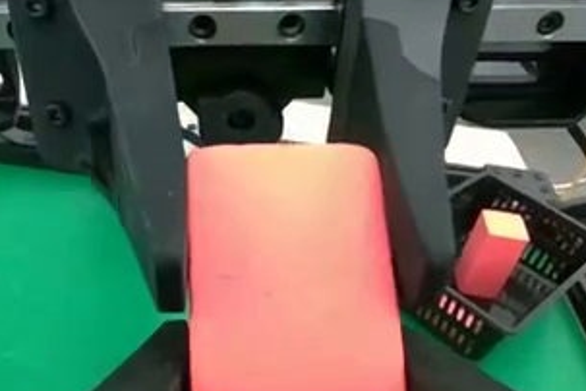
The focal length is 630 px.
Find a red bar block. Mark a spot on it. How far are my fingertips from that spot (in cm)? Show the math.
Where the fingertips would meet: pixel (279, 343), depth ≈ 10.9 cm
Red bar block: pixel (496, 244), depth ≈ 43.1 cm
Forward = object depth - fingertip depth = 43.1 - 10.9 = 32.2 cm
Right of the fingertips ≈ 18.2 cm
Down from the fingertips ≈ -1.3 cm
Total distance = sqrt(forward^2 + right^2 + down^2) = sqrt(32.2^2 + 18.2^2 + (-1.3)^2) = 37.0 cm
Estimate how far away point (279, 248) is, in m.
0.088
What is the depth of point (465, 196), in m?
0.494
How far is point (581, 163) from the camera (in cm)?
234.2
